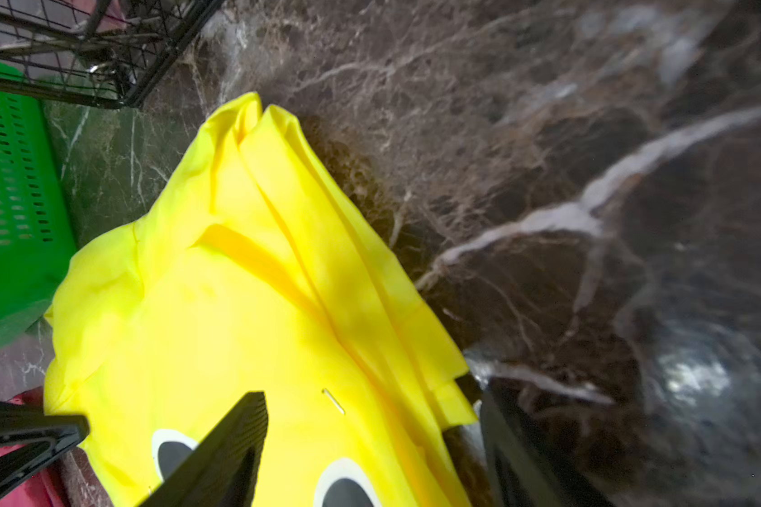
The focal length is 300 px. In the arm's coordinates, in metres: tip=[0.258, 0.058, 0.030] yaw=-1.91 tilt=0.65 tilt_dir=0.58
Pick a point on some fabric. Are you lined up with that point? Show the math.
Fabric: pixel (219, 316)
Spot straight below the gripper: (388, 390)
Gap right in the image: about -0.079 m
Gap up in the image: about 0.013 m
Image right, in the arm's axes = (cos(yaw), sin(yaw)) = (cos(-1.91), sin(-1.91)) = (-0.333, -0.943)
Image up, in the arm's axes = (-sin(yaw), cos(yaw)) = (0.943, -0.333)
Move = gap right * image right + gap up * image up = -0.079 * (-0.333, -0.943) + 0.013 * (0.943, -0.333) = (0.039, 0.070) m
New position = tip + move = (0.258, 0.058) + (0.039, 0.070) = (0.297, 0.128) m
Distance to move = sqrt(0.039^2 + 0.070^2) = 0.080 m
Lined up (within 0.02 m)? 0.080 >= 0.02, so no
